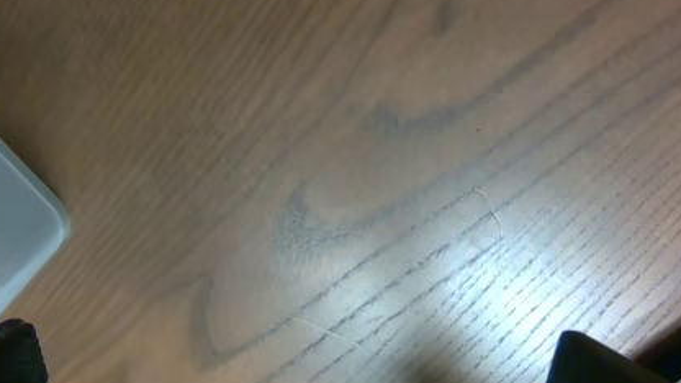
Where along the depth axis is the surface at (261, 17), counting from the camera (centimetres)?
Approximately 24.4 centimetres.
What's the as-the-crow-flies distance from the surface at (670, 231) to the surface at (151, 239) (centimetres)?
Approximately 26.5 centimetres.
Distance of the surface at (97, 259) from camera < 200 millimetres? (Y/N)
N.
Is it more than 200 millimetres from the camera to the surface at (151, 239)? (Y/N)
Y.
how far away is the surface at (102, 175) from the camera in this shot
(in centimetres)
Approximately 27.1 centimetres.
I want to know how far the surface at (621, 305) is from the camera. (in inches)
Approximately 11.5 inches.
